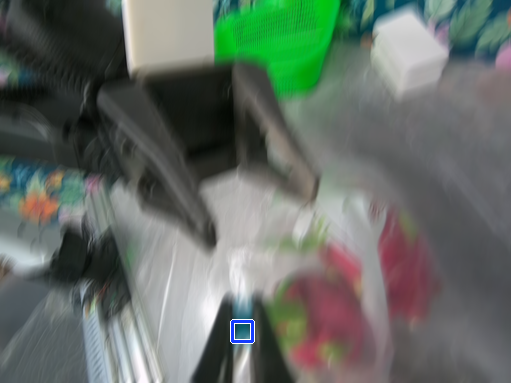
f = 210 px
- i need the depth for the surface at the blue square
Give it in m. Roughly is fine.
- approx. 0.07 metres
